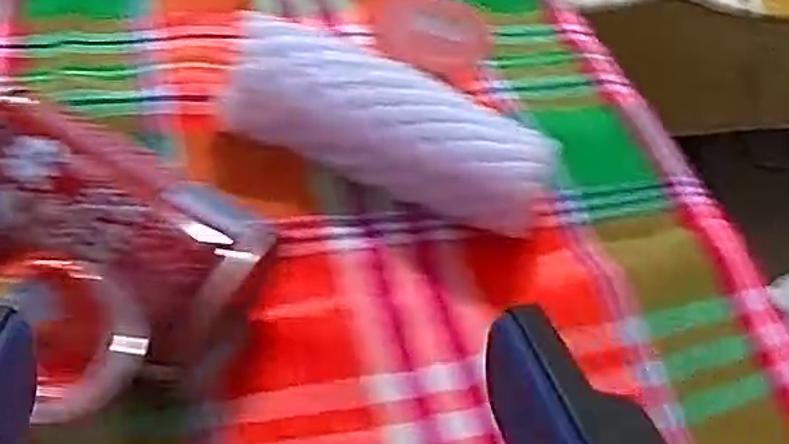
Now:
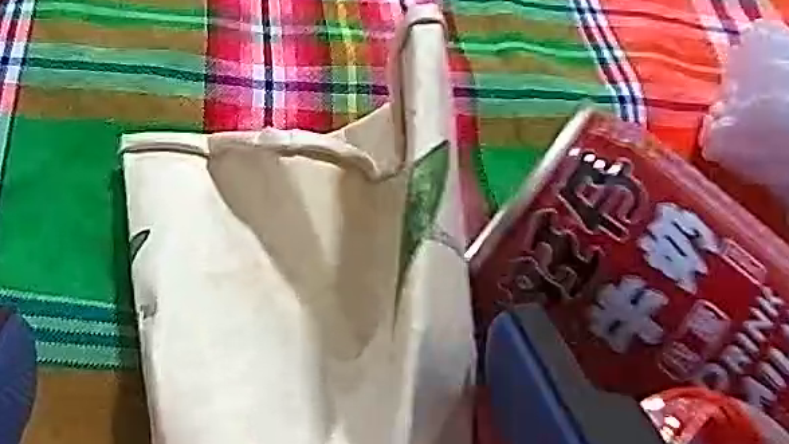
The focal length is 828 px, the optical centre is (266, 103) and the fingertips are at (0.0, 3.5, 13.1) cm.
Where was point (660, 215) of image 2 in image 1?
[17, 143]
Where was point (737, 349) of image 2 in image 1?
[80, 224]
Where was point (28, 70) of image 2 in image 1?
out of view
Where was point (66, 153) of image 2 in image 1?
out of view
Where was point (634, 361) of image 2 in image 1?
[12, 235]
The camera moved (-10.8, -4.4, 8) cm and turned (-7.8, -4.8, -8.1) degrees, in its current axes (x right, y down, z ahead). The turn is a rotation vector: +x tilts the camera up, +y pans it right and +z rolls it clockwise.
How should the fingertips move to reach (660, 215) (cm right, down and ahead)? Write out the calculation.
In image 1: (17, 143)
Lens distortion: too large to triangulate
Estimated depth ≈ 12.5 cm
Right of the camera ≈ 6.5 cm
Down from the camera ≈ 1.9 cm
From the fingertips = (right, down, depth) - fingertips = (6.5, 1.9, 12.5) - (0.0, 3.5, 13.1) = (6.5, -1.6, -0.6) cm
Is that point where the fingertips would close? no
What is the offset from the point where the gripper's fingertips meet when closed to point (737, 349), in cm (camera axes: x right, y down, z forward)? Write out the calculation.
In image 1: (80, 224)
Lens distortion: too large to triangulate
Estimated depth ≈ 11.6 cm
Right of the camera ≈ 7.7 cm
Down from the camera ≈ 4.1 cm
From the fingertips = (right, down, depth) - fingertips = (7.7, 4.1, 11.6) - (0.0, 3.5, 13.1) = (7.7, 0.6, -1.5) cm
Is that point where the fingertips would close? no
